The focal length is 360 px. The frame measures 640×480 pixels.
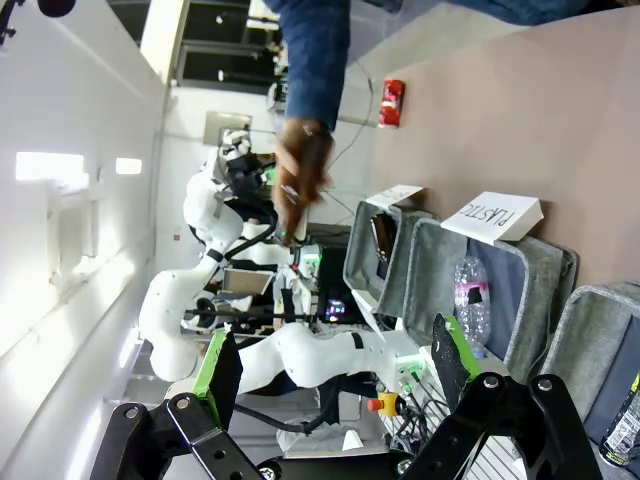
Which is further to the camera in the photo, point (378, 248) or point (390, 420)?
point (390, 420)

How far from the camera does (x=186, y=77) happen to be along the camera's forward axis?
488.8cm

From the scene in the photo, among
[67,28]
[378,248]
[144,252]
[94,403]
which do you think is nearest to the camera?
[378,248]

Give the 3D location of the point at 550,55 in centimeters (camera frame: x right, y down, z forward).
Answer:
(32.3, -27.4, 39.6)

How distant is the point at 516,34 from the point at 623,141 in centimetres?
26.4

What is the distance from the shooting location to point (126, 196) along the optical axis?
12.509 ft

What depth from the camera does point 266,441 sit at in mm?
3096

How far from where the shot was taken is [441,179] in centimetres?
68.1

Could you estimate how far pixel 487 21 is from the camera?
152.6 centimetres

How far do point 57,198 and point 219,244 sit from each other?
2.12 metres

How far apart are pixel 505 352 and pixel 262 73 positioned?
5.61 metres

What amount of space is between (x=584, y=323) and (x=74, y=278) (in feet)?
10.61

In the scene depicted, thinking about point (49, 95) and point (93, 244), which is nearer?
point (49, 95)

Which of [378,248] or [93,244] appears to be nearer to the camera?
[378,248]

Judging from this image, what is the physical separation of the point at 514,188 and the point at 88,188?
130.40 inches

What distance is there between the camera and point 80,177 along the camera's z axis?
2549 mm

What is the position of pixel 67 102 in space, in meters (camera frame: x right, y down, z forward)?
(-1.979, -1.112, 2.139)

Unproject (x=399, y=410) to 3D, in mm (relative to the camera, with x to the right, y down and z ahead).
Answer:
(225, 491, 1001)

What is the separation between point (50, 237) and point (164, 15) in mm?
3806

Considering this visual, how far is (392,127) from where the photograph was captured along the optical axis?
2.930 ft

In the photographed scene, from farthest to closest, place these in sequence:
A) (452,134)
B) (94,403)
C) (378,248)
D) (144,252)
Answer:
(144,252) > (94,403) > (378,248) > (452,134)

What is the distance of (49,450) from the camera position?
5.509 feet

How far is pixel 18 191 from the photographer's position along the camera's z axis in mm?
1637
